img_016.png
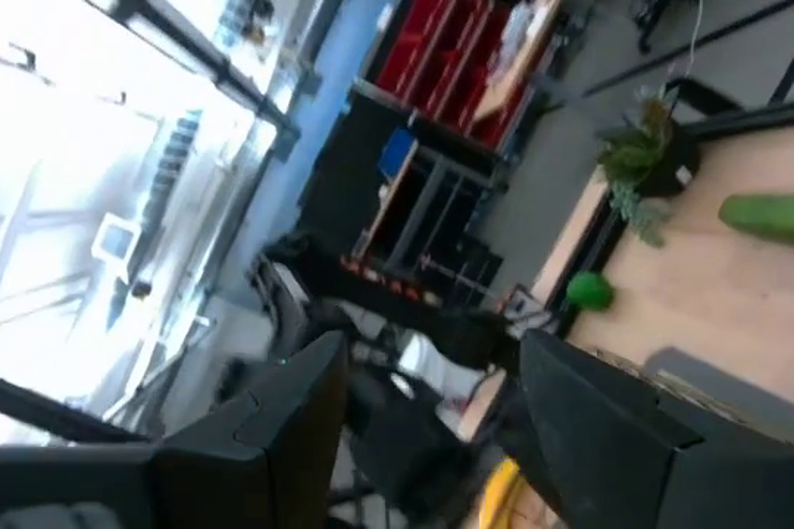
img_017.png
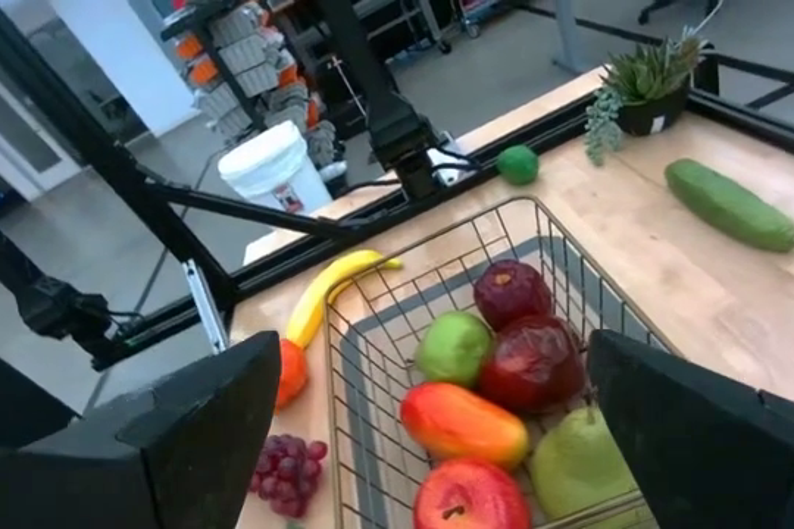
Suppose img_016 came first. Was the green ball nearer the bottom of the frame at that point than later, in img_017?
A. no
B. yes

B

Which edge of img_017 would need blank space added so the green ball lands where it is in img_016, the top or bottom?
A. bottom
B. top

B

